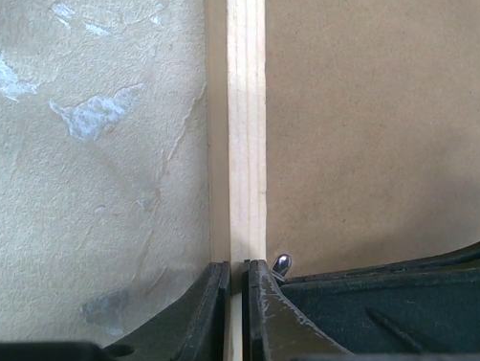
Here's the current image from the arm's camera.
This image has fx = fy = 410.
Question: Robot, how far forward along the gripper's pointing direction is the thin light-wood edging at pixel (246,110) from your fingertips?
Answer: 1.5 in

